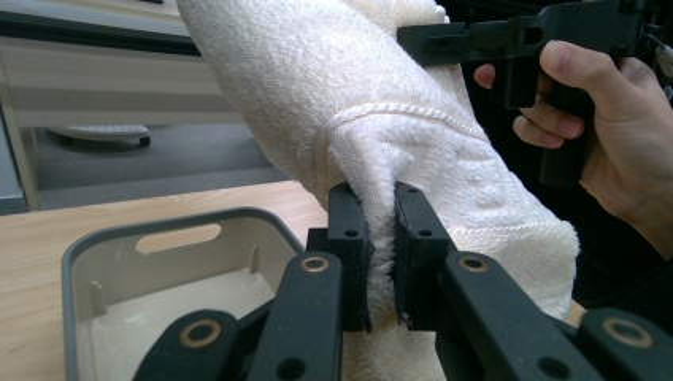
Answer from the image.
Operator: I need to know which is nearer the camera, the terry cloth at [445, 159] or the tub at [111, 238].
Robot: Out of the terry cloth at [445, 159] and the tub at [111, 238], closest to the camera is the terry cloth.
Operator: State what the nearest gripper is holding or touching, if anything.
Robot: It is pinching a cream-colored terry towel between its jaws.
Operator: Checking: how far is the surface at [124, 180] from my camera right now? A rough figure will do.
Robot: The range from the camera to the surface at [124, 180] is 153cm.
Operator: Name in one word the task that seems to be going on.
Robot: Folding
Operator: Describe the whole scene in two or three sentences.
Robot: A black gripper in the foreground pinches a cream-colored terry towel, while a hand at the right holds another black gripper device near the towel's top. An empty grey-beige plastic tub with a handle slot sits on a light wooden table at the left. Behind the table are a grey floor and pale furniture.
